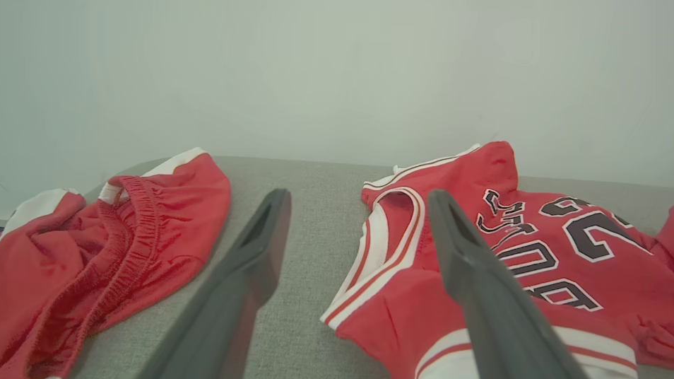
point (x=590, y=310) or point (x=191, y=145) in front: point (x=590, y=310)
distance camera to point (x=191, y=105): 63 cm
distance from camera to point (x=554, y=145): 63 cm
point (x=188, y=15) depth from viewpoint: 56 cm
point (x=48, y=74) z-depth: 62 cm
